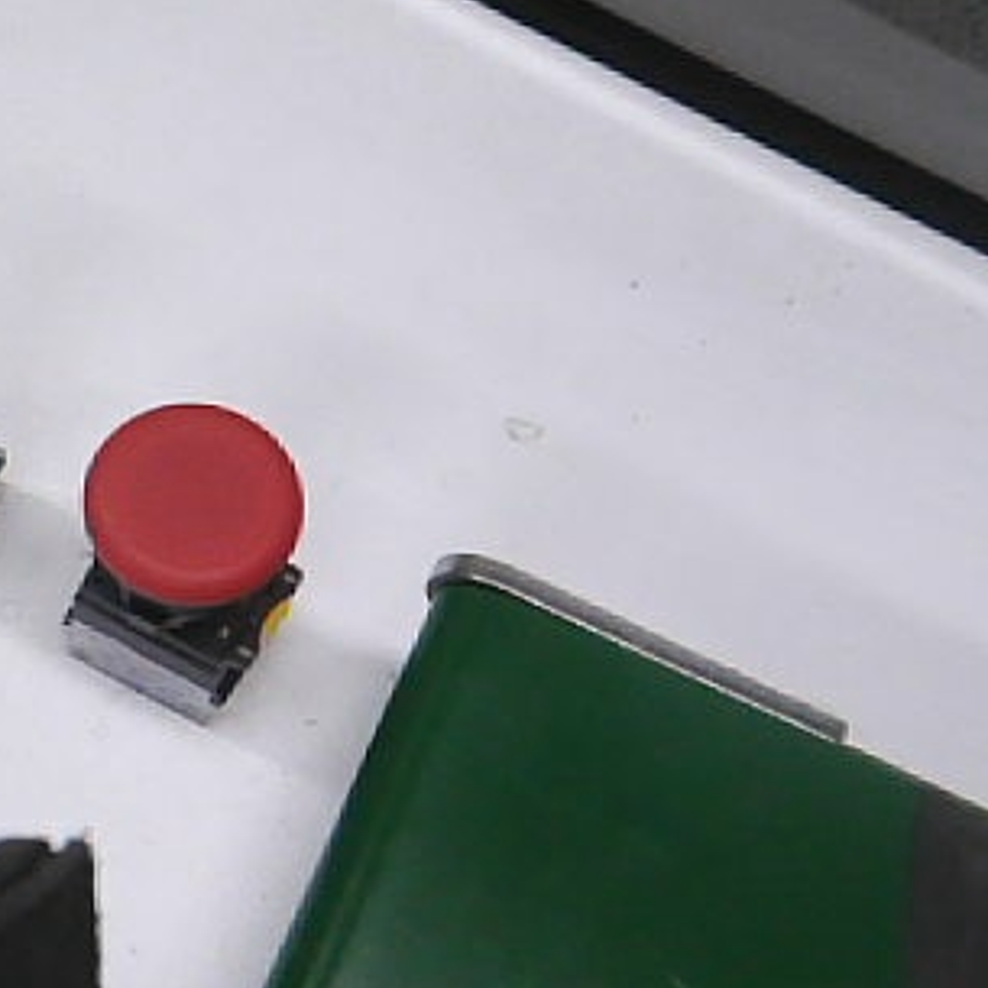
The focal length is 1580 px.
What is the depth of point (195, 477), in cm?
27.9
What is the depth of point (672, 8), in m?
0.423
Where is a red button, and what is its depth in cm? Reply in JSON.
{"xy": [192, 500], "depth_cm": 27.7}
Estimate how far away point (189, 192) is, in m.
0.388
